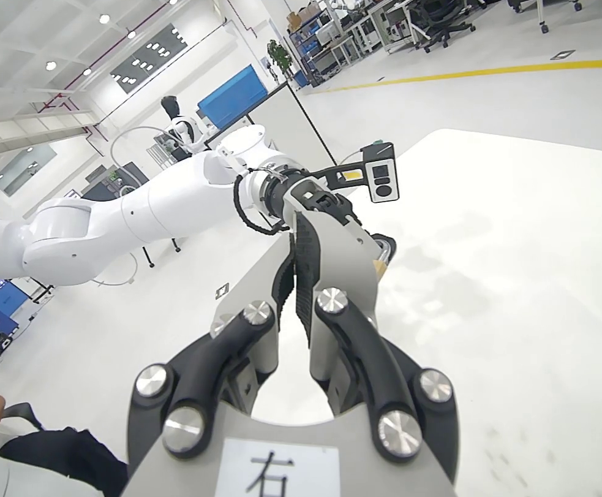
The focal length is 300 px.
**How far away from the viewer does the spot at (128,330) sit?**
9.3 ft

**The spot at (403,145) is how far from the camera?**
7.7 ft

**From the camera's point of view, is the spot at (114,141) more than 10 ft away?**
yep

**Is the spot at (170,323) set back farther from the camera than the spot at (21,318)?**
nope

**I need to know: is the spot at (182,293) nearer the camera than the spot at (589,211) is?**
nope

